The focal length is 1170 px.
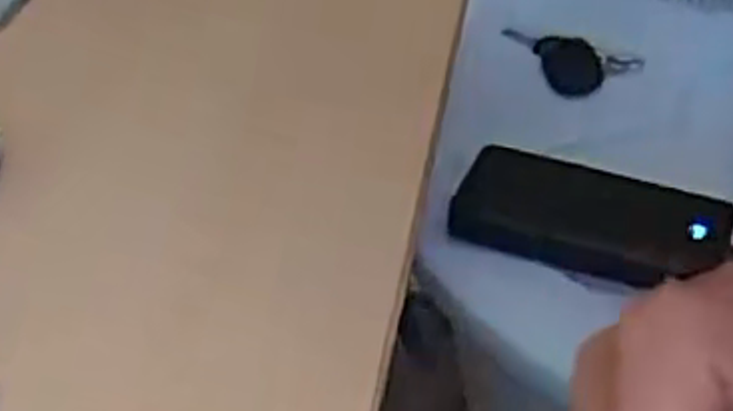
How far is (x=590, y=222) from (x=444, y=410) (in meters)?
0.65

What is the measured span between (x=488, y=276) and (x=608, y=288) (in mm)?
68

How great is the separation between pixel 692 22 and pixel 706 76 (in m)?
0.07

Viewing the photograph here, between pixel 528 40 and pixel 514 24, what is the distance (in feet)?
0.09

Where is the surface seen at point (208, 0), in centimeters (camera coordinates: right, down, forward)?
(-10.3, -13.4, 76.0)

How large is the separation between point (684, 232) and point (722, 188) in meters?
0.09

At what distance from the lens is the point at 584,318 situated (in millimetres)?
648

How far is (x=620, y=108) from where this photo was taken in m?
0.81

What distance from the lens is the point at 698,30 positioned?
2.876 ft

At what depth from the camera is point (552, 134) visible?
78.3 centimetres

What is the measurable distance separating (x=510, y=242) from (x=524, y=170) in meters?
0.05

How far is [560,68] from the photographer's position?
844 millimetres

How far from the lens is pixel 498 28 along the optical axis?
2.979 ft

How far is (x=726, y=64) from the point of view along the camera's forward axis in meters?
0.85

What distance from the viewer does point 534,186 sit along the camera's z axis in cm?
70.3

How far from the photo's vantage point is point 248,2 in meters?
0.76

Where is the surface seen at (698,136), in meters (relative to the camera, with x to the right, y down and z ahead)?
(0.220, -0.046, 0.777)

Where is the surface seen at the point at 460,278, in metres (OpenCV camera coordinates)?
(0.054, 0.041, 0.678)
